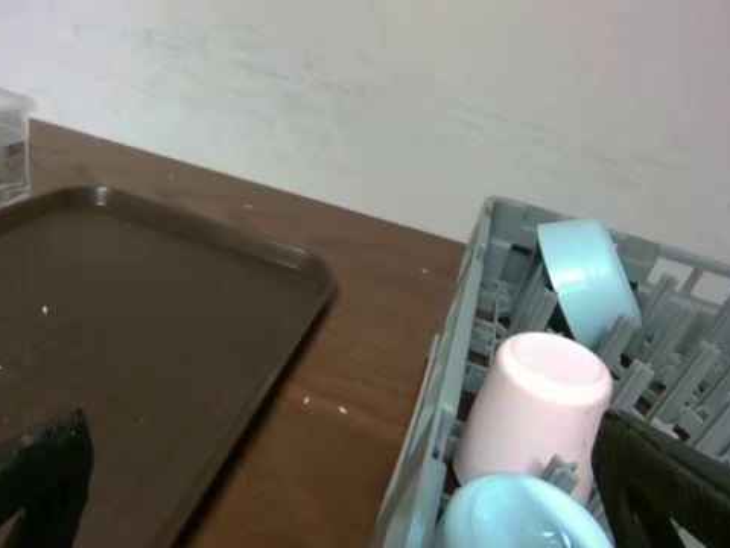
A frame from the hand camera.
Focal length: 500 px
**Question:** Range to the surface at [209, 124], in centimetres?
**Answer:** ~62.1 centimetres.

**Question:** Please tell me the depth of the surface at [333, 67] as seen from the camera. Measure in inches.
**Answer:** ~22.0 inches.

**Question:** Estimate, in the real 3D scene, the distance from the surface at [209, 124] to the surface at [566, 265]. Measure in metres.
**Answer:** ~0.466 metres.

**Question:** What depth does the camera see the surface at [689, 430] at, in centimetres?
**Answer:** ~37.0 centimetres.

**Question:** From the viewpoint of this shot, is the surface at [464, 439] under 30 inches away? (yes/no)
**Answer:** Yes.

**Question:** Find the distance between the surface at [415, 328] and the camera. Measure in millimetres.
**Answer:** ~442 millimetres.

